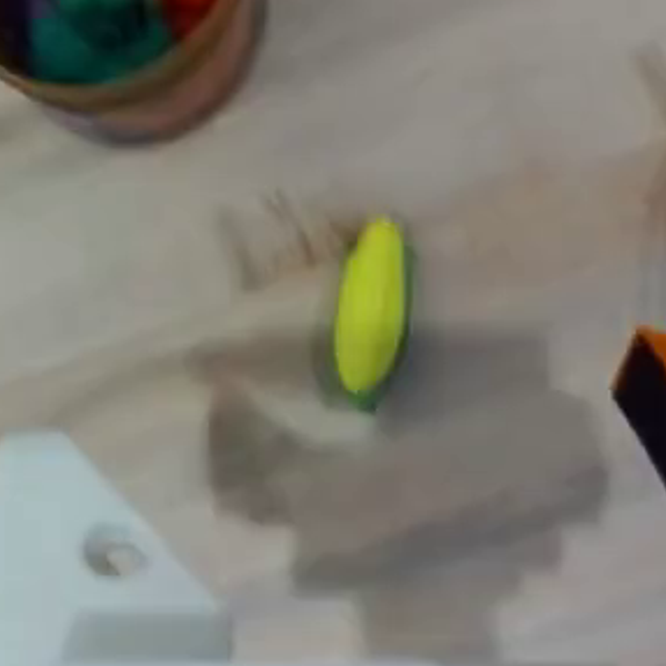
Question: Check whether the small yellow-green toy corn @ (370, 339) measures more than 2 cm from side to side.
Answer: yes

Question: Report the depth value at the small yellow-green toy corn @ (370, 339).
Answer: about 41.0 cm

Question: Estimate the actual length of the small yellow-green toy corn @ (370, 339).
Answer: about 9.5 cm

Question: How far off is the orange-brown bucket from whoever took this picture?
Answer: about 42.6 cm

